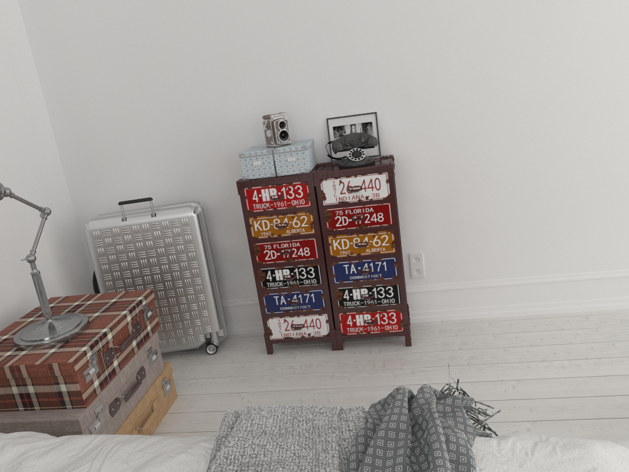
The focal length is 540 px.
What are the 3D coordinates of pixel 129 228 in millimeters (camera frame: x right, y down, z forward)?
(-938, -36, 2759)

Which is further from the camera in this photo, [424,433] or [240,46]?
[240,46]

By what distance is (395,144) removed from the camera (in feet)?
9.03

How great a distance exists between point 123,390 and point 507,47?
2261mm

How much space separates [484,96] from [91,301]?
206cm

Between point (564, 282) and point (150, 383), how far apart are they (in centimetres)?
210

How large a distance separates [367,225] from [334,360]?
2.30ft

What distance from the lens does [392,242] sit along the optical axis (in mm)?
2610

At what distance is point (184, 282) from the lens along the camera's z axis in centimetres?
285

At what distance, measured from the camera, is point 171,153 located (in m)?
2.93

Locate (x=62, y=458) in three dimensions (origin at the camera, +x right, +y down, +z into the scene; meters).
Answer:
(-0.64, 0.56, 1.38)

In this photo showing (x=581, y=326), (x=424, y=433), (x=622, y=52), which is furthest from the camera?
(x=581, y=326)

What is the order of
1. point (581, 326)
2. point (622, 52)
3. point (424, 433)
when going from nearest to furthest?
point (424, 433) → point (622, 52) → point (581, 326)

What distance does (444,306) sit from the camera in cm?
296

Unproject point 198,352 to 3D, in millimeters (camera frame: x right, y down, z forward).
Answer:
(-645, 645, 3017)

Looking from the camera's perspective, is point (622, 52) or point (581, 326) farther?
point (581, 326)

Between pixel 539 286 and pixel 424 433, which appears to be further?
pixel 539 286

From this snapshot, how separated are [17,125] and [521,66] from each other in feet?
8.12

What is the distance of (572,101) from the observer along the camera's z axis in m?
2.58

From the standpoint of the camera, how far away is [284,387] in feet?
8.35

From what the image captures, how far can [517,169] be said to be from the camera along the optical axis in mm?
2706

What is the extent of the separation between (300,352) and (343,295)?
0.40 metres

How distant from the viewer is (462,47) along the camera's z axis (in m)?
2.58
